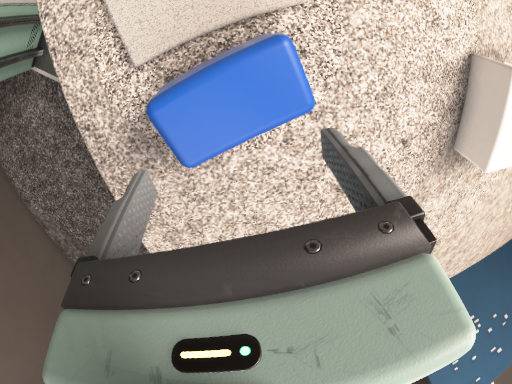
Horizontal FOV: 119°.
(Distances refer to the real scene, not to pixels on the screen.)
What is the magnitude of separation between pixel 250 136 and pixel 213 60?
10.0cm

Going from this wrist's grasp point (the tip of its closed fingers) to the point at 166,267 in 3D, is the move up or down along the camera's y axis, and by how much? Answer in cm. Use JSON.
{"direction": "down", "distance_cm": 4.0}

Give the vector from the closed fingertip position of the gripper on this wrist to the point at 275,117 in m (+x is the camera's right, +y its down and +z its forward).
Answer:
(0.035, -0.064, 0.113)

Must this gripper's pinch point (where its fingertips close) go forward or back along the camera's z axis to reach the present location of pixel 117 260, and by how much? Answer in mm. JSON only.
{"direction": "back", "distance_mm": 82}

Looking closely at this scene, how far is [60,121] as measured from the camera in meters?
0.928

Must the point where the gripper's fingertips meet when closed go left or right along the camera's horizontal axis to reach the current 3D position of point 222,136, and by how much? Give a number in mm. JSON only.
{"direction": "left", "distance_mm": 23}

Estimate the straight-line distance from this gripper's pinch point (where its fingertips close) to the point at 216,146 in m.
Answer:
0.132

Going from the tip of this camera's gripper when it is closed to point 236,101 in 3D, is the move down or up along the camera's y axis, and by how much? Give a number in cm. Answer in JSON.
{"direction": "up", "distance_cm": 7.7}

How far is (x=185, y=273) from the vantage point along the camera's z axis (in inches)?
2.39

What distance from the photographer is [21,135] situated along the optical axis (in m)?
0.901

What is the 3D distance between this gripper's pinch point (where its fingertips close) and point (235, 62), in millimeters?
133

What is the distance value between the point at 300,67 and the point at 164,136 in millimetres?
167

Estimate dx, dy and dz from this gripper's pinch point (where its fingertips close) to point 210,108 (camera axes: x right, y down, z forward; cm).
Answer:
(-3.4, -7.0, 9.7)

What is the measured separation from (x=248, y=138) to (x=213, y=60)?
101 millimetres

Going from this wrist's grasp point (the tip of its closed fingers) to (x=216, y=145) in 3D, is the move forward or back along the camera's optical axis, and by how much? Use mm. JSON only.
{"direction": "forward", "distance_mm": 123}

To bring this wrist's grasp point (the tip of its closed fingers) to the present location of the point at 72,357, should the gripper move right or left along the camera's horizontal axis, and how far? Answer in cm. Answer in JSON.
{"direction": "left", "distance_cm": 3.4}

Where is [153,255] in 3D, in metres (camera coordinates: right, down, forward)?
(-0.031, 0.019, 0.068)

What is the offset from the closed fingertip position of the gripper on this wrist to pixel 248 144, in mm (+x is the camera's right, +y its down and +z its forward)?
(2, -59, 248)

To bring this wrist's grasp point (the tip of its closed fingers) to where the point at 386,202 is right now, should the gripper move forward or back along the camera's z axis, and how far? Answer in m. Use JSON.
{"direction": "back", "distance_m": 0.068}

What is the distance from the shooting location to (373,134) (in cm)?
41.9
